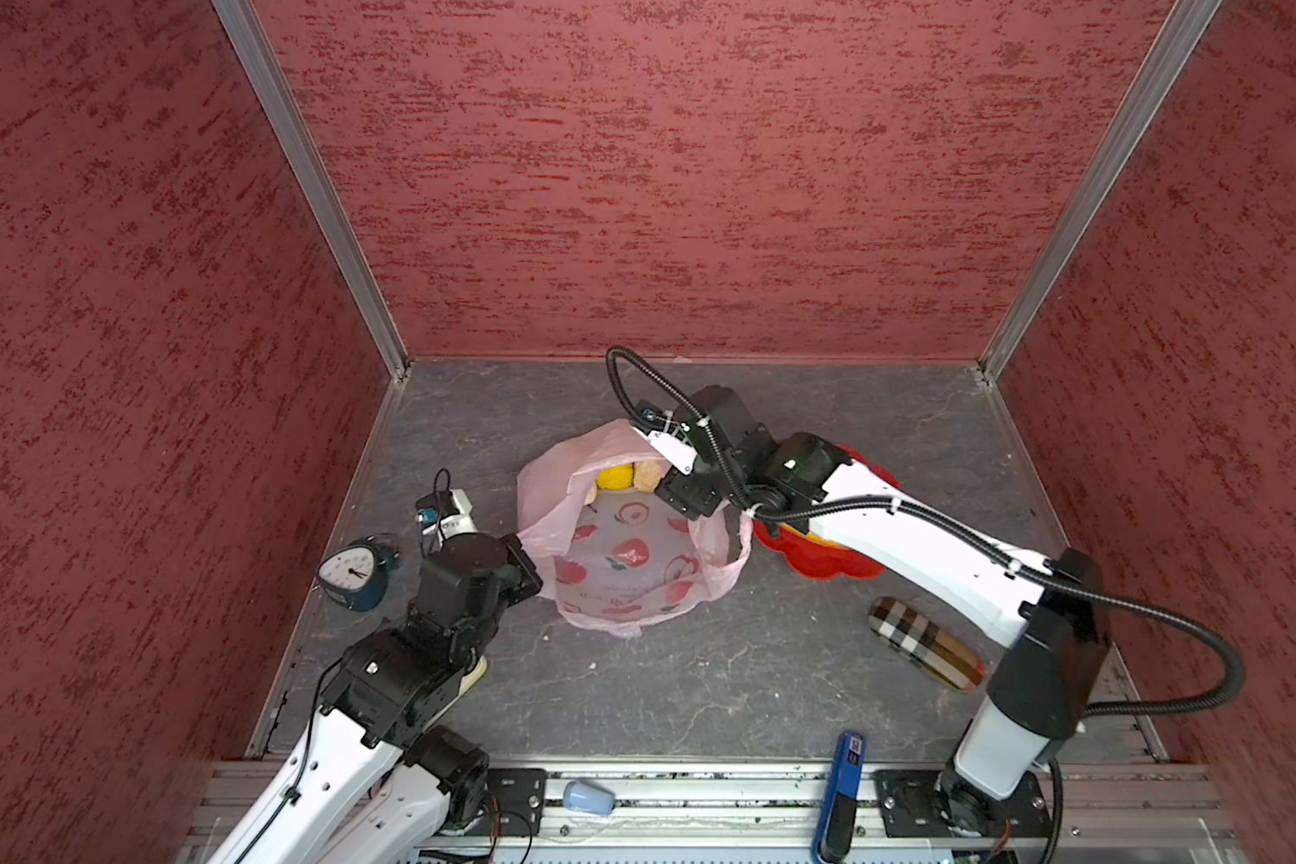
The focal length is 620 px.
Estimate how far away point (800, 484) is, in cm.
54.3
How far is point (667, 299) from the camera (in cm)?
115.1
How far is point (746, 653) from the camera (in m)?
0.876
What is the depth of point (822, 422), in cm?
115.0
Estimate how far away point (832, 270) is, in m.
1.103
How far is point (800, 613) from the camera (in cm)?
91.6
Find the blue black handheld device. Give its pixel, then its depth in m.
(852, 746), 0.767 m
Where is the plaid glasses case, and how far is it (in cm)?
(930, 647), 84.5 cm
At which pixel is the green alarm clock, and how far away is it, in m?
(355, 573), 0.903 m
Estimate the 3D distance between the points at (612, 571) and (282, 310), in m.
0.621
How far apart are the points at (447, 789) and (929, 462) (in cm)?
88.0
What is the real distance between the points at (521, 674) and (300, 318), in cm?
62.8
